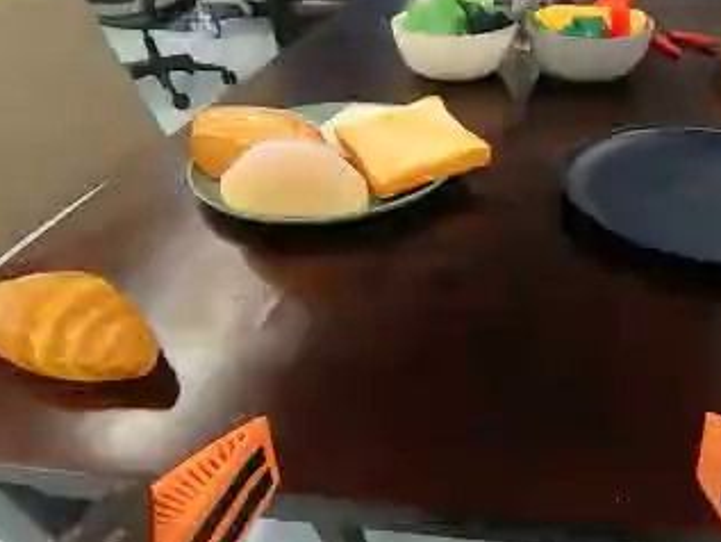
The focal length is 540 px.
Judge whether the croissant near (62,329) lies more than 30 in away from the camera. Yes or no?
No
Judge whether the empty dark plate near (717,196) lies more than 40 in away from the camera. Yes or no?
No
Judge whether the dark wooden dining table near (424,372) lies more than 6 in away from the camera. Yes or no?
Yes
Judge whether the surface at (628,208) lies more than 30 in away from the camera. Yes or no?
No
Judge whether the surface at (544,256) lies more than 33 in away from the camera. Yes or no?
No
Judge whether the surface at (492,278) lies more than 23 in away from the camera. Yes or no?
No
